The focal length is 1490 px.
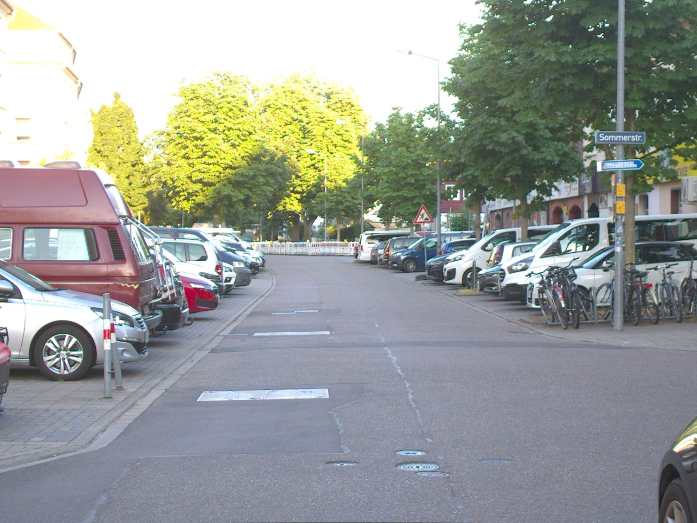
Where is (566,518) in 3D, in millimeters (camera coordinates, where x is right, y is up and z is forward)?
(1179, -1385, 8095)

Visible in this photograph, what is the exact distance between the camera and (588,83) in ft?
87.4

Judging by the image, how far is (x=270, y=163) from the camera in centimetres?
7407

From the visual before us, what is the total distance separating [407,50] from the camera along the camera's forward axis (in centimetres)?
5562

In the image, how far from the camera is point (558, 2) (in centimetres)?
2749

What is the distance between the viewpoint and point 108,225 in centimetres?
1906

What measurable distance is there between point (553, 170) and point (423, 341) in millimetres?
21397

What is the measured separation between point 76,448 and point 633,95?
50.6ft

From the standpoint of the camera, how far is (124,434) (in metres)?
12.0

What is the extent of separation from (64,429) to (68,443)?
0.87 meters

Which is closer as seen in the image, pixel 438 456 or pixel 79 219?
pixel 438 456

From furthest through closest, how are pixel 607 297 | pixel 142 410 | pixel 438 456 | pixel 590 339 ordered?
1. pixel 607 297
2. pixel 590 339
3. pixel 142 410
4. pixel 438 456

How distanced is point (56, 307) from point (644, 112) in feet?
48.2

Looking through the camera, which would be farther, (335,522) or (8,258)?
(8,258)

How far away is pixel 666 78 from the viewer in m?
27.0

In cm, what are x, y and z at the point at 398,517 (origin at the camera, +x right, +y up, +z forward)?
(27, -140, 821)

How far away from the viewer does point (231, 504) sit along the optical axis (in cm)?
866

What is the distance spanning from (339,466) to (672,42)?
1806cm

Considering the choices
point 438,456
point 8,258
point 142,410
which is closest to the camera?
point 438,456

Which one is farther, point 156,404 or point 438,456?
point 156,404

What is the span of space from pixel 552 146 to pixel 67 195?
83.4 ft

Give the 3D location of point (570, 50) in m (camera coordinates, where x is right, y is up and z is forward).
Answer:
(3.89, 3.69, 26.21)

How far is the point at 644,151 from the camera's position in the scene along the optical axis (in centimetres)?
2782
